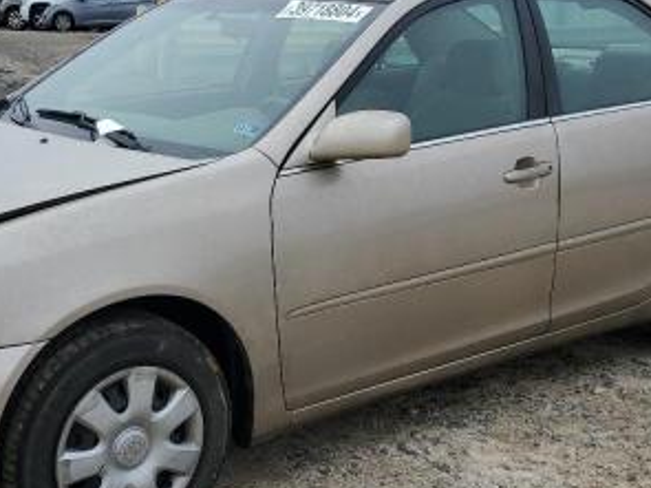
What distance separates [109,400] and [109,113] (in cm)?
113

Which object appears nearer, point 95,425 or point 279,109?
point 95,425

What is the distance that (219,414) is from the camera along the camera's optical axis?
10.4ft

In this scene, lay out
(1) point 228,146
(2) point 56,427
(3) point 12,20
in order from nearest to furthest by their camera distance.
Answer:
1. (2) point 56,427
2. (1) point 228,146
3. (3) point 12,20

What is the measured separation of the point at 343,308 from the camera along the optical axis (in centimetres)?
343

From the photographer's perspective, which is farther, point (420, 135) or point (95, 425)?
point (420, 135)

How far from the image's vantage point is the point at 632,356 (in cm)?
487

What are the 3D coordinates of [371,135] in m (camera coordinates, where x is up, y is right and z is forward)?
(0.30, 0.13, 3.31)

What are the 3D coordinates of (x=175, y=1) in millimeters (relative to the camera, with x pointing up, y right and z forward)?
(937, -581, 4533)

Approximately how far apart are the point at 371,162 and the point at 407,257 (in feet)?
1.01

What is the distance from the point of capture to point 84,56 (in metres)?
4.37

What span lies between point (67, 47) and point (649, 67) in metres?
20.9

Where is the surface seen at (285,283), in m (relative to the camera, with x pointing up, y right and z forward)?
(-0.11, -0.11, 3.28)

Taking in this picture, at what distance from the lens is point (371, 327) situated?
3532 millimetres

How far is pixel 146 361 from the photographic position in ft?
9.79

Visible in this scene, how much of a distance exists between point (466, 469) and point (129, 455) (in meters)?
1.22

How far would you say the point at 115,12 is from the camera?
30941 millimetres

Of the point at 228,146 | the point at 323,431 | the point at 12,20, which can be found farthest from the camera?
the point at 12,20

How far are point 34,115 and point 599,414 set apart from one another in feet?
7.31

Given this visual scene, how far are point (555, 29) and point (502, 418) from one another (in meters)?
1.37

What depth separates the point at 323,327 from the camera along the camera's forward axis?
3.40 m

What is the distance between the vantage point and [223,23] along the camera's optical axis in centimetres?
412

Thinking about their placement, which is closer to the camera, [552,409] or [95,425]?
[95,425]
